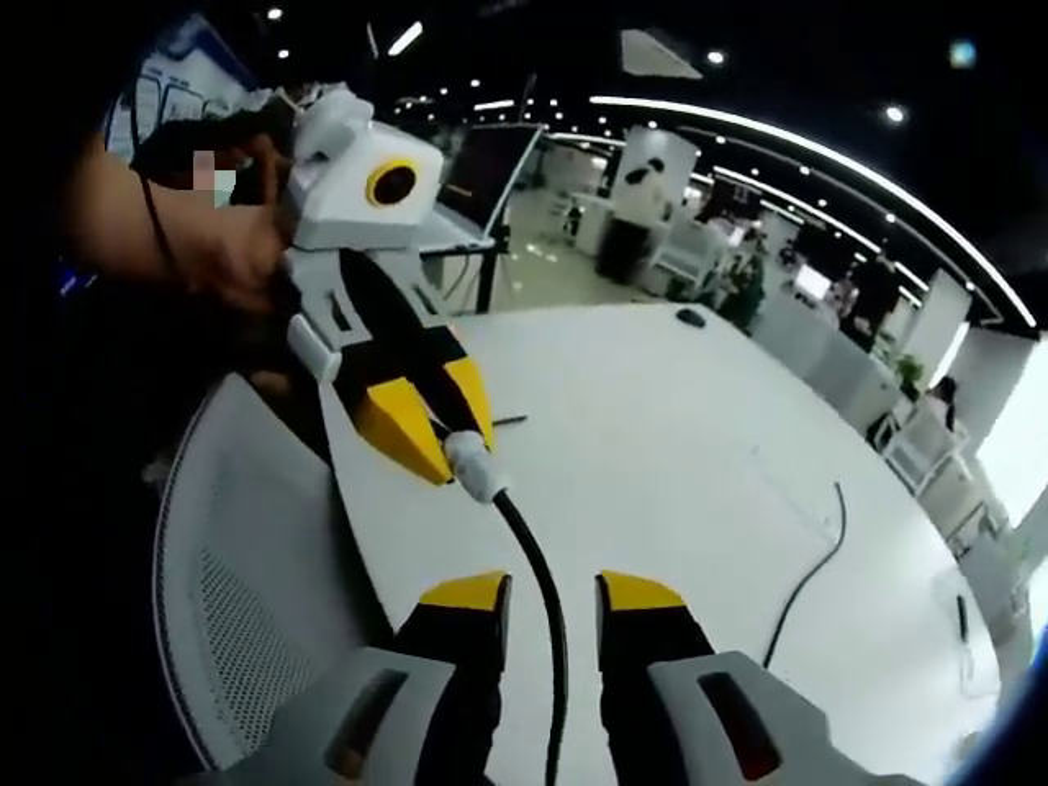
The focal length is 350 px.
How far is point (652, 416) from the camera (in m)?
0.539
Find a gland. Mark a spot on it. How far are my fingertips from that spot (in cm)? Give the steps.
Where the fingertips would meet: at (549, 564), depth: about 12.5 cm
Gland: at (472, 467), depth: about 13.8 cm
Ahead = object depth - fingertip depth = 13.8 - 12.5 = 1.3 cm
Right of the fingertips: about -3.1 cm
Down from the fingertips: about -3.7 cm
Distance = sqrt(ahead^2 + right^2 + down^2) = sqrt(1.3^2 + (-3.1)^2 + (-3.7)^2) = 5.0 cm
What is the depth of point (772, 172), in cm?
349.3
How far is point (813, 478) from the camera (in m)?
0.514
